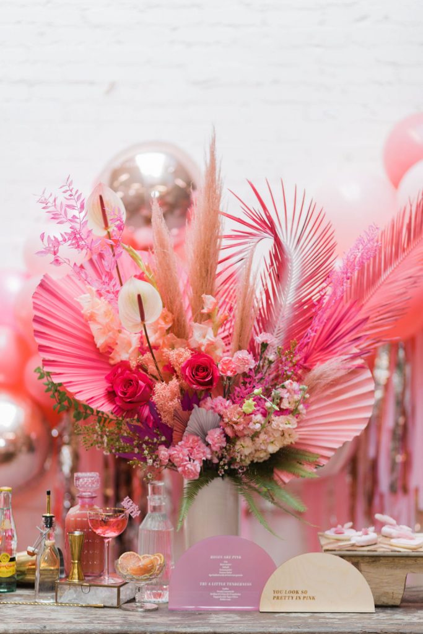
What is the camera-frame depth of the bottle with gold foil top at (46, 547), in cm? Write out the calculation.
Opposite edges: (50, 492), (44, 602)
Actual span across the line of sight ≈ 26.0 cm
Span in the image = √((50 - 44)² + (602 - 492)²) = 110 px
Focal length ≈ 1600 px
Depth = focal length × actual span / span in the image = 1600 × 26.0 / 110 = 378.2 cm
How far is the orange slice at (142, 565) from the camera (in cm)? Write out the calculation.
Opposite edges: (128, 568), (156, 568)
Actual span across the line of sight ≈ 6.3 cm
Span in the image = 156 - 128 = 28 px
Depth = focal length × actual span / span in the image = 1600 × 6.3 / 28 = 360.0 cm
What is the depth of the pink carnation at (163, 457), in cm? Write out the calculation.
Opposite edges: (162, 445), (164, 466)
Actual span across the line of sight ≈ 4.8 cm
Span in the image = √((164 - 162)² + (466 - 445)²) = 21 px
Depth = focal length × actual span / span in the image = 1600 × 4.8 / 21 = 365.7 cm
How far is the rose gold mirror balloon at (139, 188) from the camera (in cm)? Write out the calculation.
Opposite edges: (146, 142), (146, 250)
Actual span across the line of sight ≈ 27.7 cm
Span in the image = 250 - 142 = 108 px
Depth = focal length × actual span / span in the image = 1600 × 27.7 / 108 = 410.4 cm
